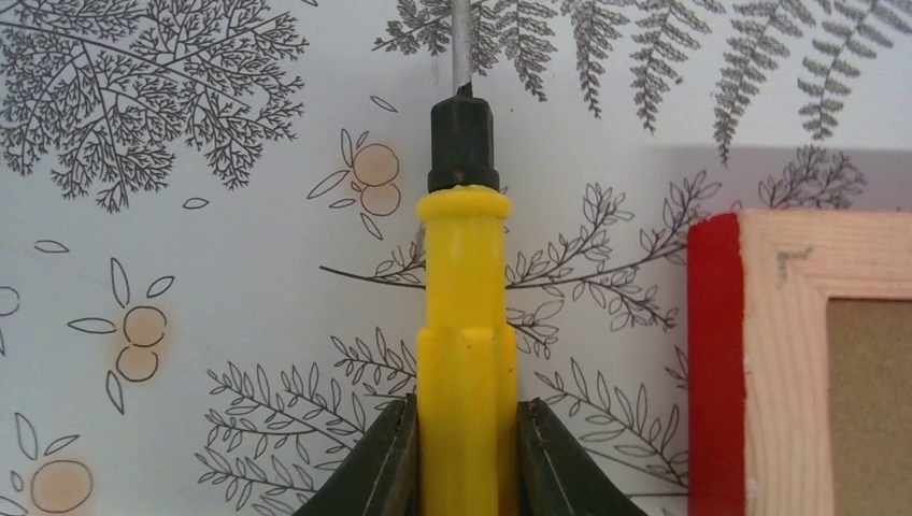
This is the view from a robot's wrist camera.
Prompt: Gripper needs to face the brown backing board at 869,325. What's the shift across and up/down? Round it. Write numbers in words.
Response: eight centimetres to the right and two centimetres up

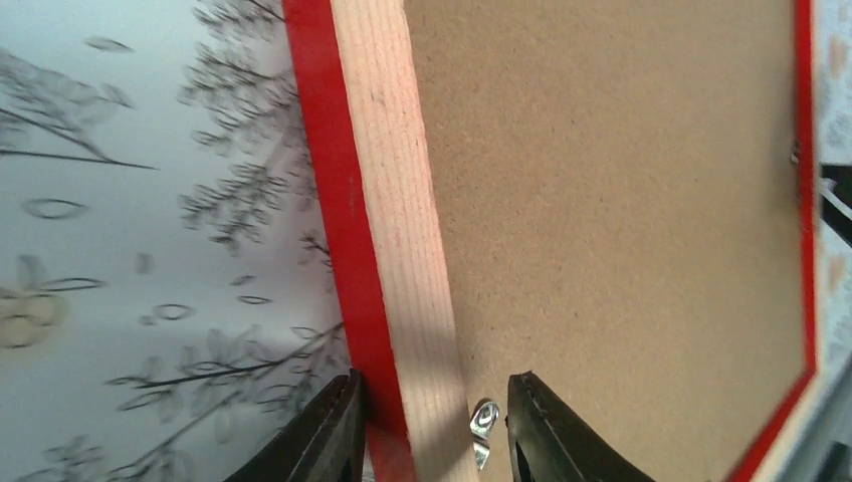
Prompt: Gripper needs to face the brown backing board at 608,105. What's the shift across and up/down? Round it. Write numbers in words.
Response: six centimetres to the right and five centimetres up

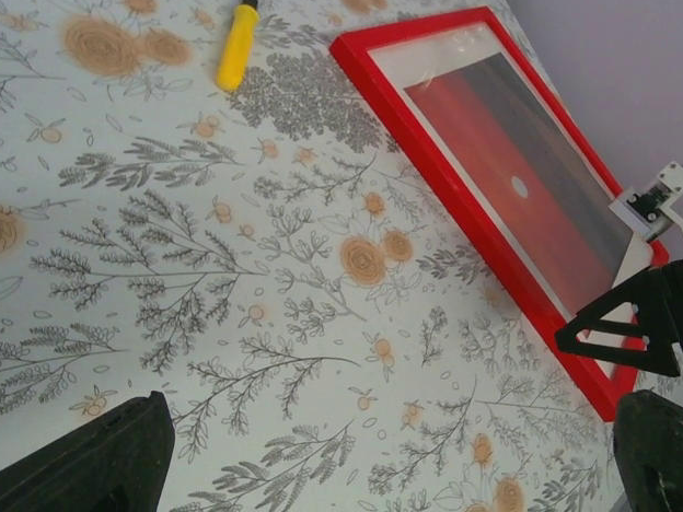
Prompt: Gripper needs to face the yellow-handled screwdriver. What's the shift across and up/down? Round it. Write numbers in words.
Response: eleven centimetres to the left and six centimetres up

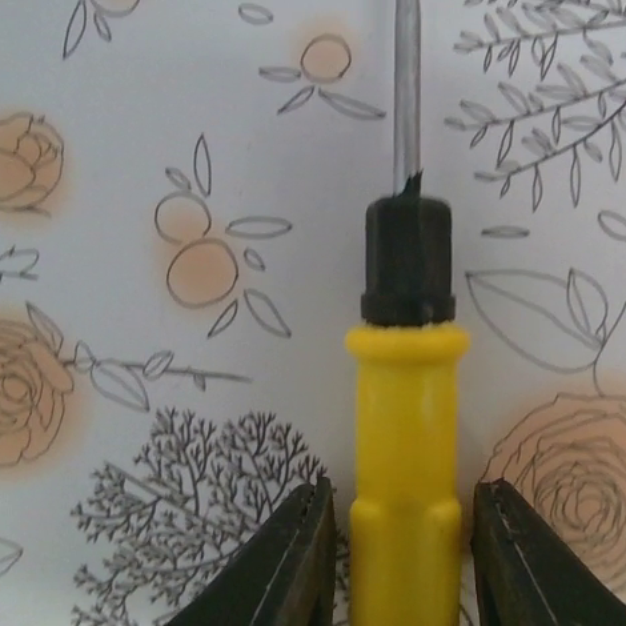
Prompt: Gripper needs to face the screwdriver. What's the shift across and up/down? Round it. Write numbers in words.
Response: zero centimetres to the right and three centimetres up

